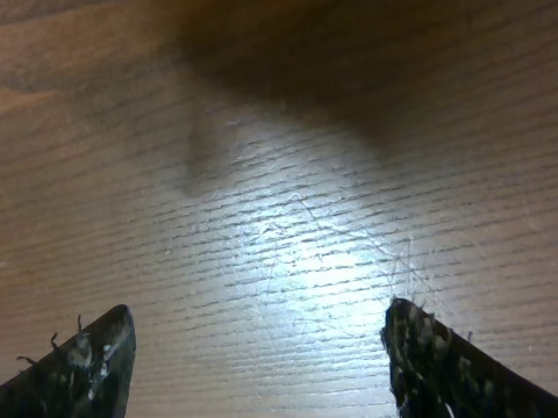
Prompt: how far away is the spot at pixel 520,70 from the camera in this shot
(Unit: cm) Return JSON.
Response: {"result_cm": 10.3}

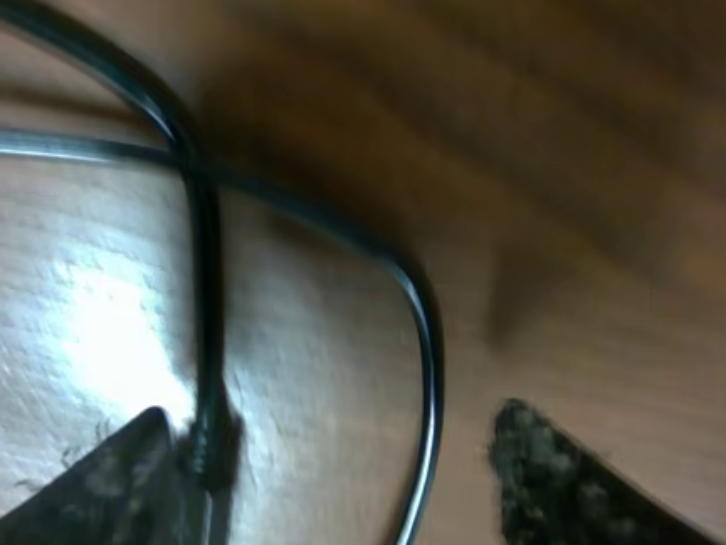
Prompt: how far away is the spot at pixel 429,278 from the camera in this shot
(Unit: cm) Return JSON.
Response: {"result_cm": 10.8}

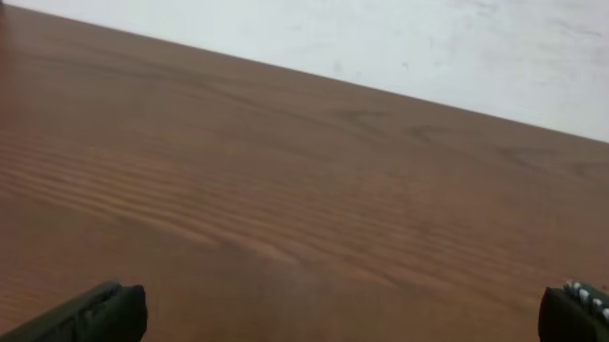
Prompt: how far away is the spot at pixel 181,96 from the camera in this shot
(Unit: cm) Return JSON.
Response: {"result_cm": 50.1}

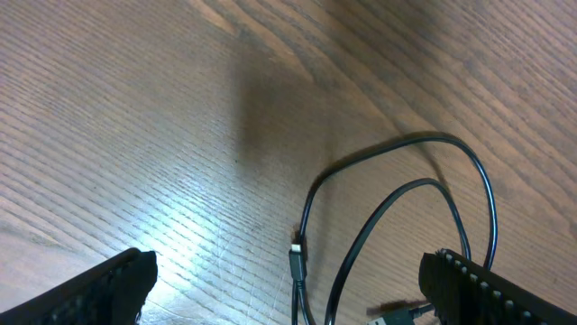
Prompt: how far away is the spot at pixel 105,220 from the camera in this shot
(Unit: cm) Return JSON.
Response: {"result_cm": 19.8}

